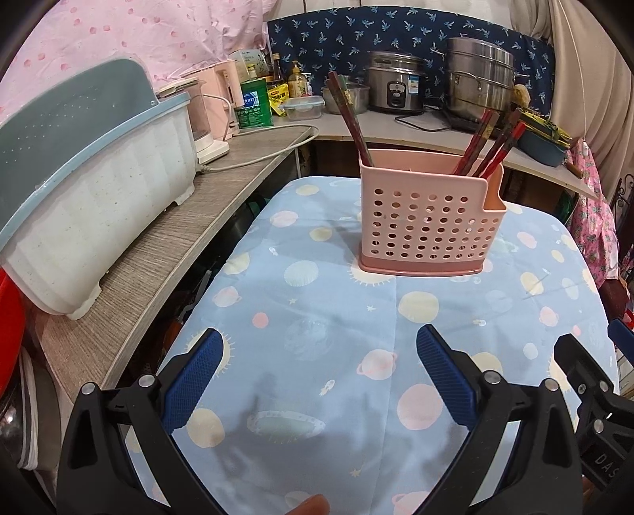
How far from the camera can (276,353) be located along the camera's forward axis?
248 mm

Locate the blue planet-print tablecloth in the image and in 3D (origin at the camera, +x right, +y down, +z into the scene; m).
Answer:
[325,317], at (0.009, 0.070, 0.275)

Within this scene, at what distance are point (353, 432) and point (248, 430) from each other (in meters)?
0.102

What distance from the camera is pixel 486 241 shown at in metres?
0.257

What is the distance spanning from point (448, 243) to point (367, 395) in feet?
0.635

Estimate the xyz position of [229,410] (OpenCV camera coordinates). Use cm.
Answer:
(-9.1, 15.8, 20.3)

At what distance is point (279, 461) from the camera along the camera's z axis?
164 mm

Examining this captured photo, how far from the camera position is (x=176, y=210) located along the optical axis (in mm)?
366

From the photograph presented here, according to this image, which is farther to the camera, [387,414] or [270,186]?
[270,186]

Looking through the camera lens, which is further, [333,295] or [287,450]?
[333,295]

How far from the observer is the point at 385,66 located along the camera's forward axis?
669 millimetres

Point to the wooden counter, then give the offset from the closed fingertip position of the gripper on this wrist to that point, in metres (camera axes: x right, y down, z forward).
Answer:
[167, 246], offset (-0.214, -0.050, 0.168)

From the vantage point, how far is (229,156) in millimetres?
512

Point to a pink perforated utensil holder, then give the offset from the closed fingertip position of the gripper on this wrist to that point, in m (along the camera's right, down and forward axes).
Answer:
[430, 222], offset (0.124, -0.073, 0.116)

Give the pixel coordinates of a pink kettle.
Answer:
(220,99)

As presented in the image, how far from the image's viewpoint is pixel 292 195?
472mm

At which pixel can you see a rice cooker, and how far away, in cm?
(394, 85), 70.0 cm

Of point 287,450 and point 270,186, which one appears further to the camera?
point 270,186

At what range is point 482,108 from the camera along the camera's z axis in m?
0.580

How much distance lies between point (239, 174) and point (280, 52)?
1.014m

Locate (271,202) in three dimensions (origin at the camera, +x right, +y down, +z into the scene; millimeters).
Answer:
(-91, -106, 465)

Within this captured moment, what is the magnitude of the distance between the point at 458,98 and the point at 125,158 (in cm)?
94.9
